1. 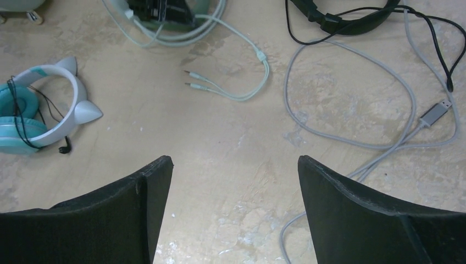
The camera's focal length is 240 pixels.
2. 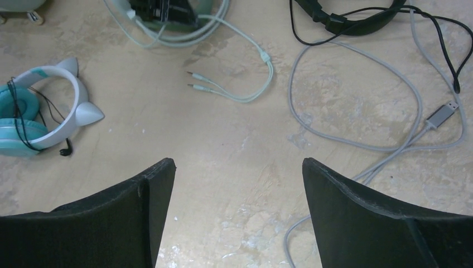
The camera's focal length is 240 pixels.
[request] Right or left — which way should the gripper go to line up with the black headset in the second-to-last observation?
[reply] Right.
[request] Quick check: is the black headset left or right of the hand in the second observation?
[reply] Right.
